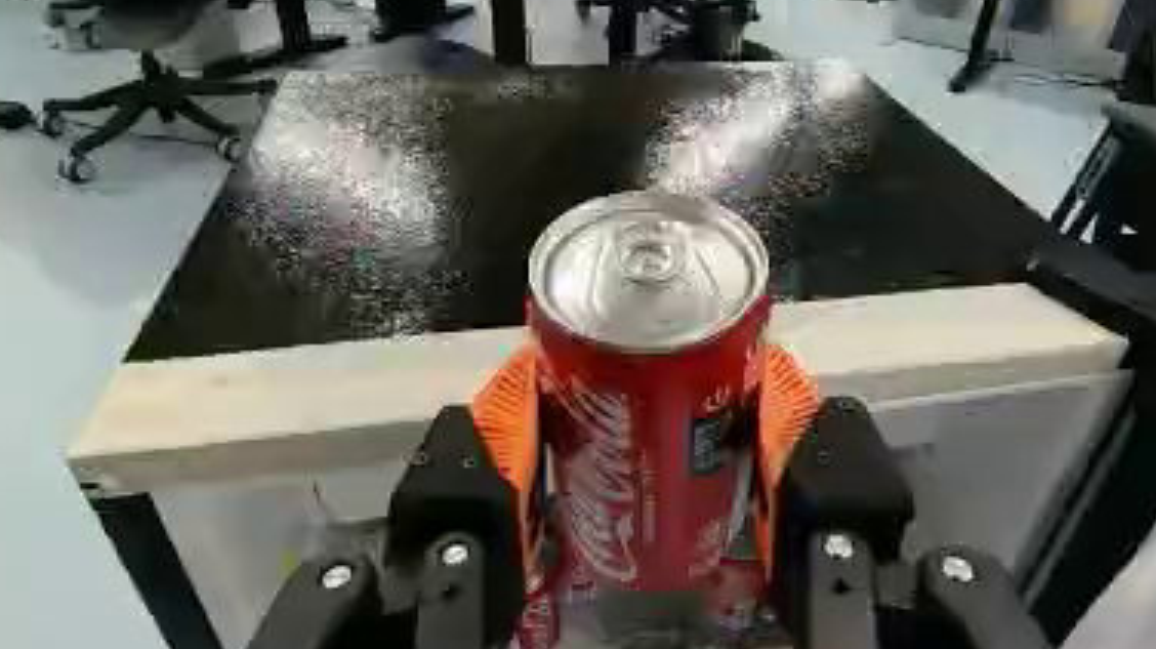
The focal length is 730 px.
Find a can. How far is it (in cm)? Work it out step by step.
Location: (644, 299)
Endpoints: (542, 390), (754, 390)
Apparent size = 754 - 542 = 212 px
Real size: about 4.9 cm
Distance = focal length * real size / apparent size = 730 * 4.9 / 212 = 16.9 cm
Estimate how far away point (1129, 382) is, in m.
0.35
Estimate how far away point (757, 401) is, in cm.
17.0
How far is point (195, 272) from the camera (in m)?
0.34
